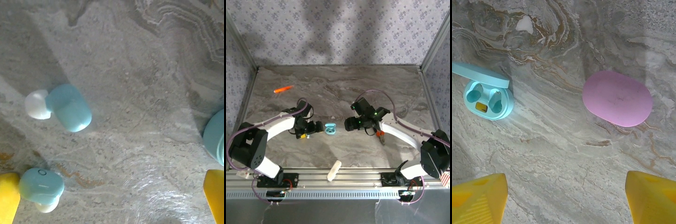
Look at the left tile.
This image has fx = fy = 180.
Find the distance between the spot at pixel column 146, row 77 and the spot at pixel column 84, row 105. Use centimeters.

4 centimeters

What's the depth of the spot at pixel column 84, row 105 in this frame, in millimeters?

76 millimeters

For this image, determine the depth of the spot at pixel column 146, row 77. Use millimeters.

94 millimeters

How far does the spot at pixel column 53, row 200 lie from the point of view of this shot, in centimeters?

9 centimeters

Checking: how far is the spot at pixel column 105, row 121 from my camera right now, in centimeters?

10 centimeters

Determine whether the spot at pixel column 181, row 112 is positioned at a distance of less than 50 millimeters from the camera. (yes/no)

no

